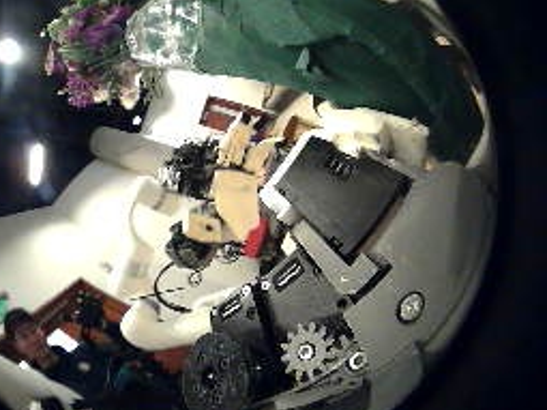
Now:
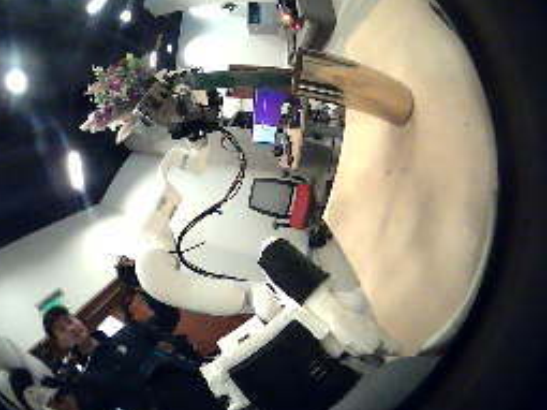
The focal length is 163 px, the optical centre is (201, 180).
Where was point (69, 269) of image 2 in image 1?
[18, 271]
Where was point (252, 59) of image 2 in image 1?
[231, 94]
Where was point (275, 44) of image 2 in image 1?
[256, 84]
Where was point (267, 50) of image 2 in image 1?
[246, 89]
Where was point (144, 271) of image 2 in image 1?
moved
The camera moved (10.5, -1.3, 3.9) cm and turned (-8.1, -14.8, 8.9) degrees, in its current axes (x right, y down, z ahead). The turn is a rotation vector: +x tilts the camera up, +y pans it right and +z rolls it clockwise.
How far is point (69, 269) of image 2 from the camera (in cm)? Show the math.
In image 1: (18, 271)
Lens distortion: too large to triangulate
Depth ≈ 142.9 cm
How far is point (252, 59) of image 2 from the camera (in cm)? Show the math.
In image 1: (231, 94)
Lens distortion: too large to triangulate
Depth ≈ 350.5 cm
